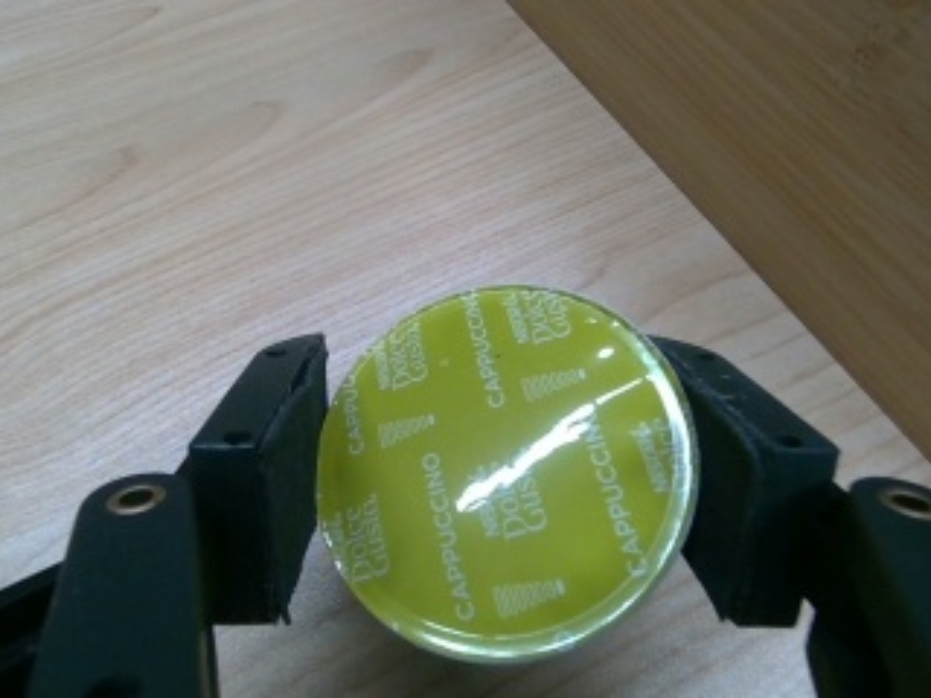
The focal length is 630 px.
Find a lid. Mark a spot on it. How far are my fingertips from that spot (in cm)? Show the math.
Where the fingertips would meet: at (479, 385), depth ≈ 11.2 cm
Lid: at (510, 443), depth ≈ 7.4 cm
Ahead = object depth − fingertip depth = 7.4 − 11.2 = -3.8 cm
Right of the fingertips ≈ 0.0 cm
Down from the fingertips ≈ 0.4 cm
Straight-line distance = √(ahead² + right² + down²) = √((-3.8)² + 0.0² + 0.4²) = 3.8 cm
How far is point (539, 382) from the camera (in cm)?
7.6
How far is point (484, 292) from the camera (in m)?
0.08
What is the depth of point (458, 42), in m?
0.20
